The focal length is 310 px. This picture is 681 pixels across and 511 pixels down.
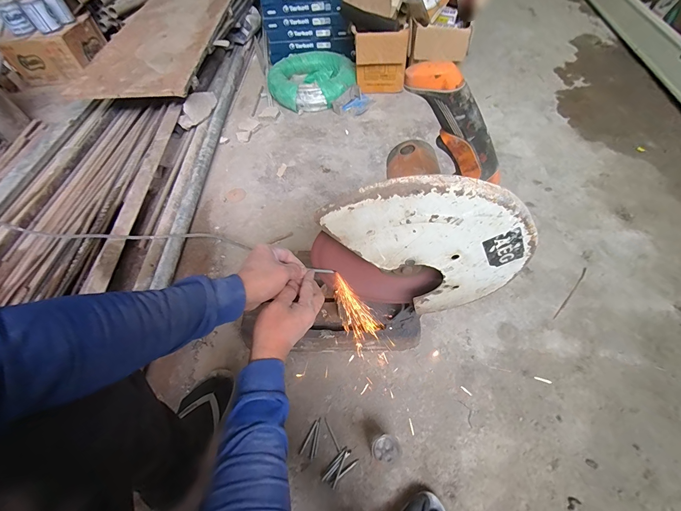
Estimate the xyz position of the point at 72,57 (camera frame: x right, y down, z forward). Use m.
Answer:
(-1.373, -1.013, 1.566)

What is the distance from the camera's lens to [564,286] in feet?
2.821

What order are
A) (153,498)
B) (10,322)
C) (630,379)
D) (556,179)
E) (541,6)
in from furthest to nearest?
(541,6)
(556,179)
(630,379)
(153,498)
(10,322)

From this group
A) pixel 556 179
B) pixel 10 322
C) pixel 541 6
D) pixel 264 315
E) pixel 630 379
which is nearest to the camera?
pixel 10 322

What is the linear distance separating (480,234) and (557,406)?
565 millimetres

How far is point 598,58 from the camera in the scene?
1.553 metres

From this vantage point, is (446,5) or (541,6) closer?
(446,5)

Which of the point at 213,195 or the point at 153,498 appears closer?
the point at 153,498

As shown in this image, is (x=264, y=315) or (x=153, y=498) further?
(x=153, y=498)

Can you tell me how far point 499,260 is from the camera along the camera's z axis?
1.486 ft

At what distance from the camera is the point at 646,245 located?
92.1 centimetres

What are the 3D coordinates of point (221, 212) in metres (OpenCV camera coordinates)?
(-0.420, -0.150, 1.078)

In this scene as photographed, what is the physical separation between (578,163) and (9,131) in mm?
2348

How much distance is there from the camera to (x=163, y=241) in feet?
3.097

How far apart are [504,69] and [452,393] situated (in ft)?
5.178

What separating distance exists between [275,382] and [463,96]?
39.8 centimetres

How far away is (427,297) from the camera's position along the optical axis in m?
0.530

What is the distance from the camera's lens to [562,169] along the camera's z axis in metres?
1.115

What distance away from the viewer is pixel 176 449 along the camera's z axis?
521 millimetres

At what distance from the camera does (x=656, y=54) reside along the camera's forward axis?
1.414m

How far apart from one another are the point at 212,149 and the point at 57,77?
1.198m

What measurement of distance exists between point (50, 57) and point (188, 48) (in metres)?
0.902

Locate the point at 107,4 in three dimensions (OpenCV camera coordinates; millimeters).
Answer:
(-1320, -1422, 1731)
